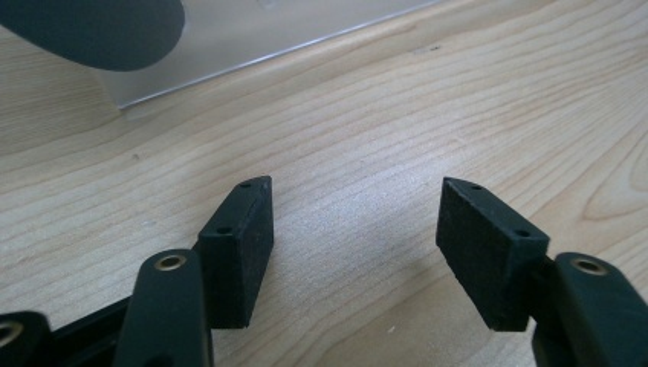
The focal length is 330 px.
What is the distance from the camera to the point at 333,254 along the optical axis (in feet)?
0.50

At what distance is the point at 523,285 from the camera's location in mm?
75

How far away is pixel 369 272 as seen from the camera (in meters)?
0.15
